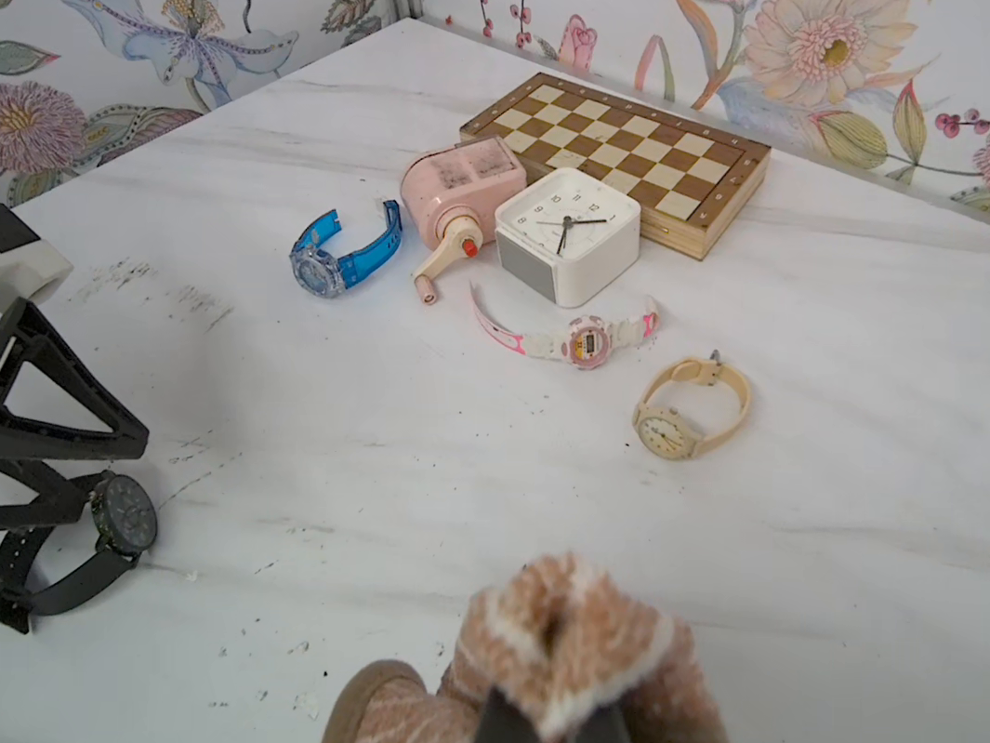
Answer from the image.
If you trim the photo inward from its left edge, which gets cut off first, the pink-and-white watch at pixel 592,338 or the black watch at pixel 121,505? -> the black watch
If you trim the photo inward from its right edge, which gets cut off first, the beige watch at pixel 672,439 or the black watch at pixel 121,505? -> the beige watch
